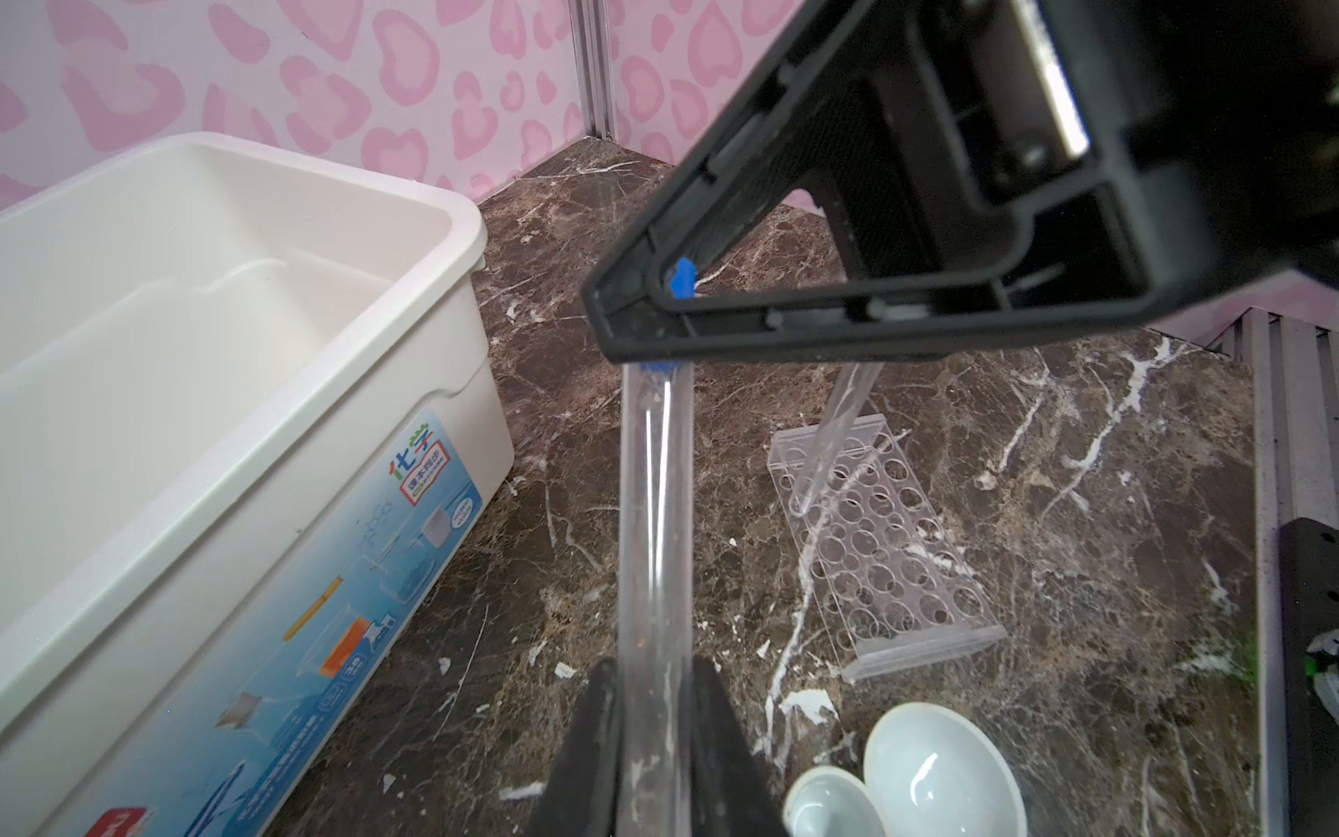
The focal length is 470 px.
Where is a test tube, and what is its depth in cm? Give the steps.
Pixel: (657, 385)
Opposite edges: (619, 599), (692, 600)
Apparent span = √((692 - 619)² + (600 - 599)²) = 73 px
Physical span ≈ 1.4 cm
Distance from the camera = focal length · physical span / apparent span = 470 · 1.4 / 73 = 9.0 cm
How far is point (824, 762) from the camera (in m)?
0.23
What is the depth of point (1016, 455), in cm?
32.9
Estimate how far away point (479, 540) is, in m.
0.31
